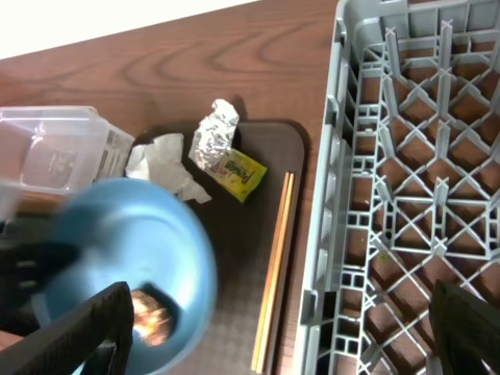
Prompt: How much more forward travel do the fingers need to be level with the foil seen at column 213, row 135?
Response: Around 38.9 centimeters forward.

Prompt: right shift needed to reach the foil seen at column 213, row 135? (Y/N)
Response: N

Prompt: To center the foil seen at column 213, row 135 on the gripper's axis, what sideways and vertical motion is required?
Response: Go 10.4 centimeters left and 6.3 centimeters down.

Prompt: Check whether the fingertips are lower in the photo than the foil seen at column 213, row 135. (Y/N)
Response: Y.

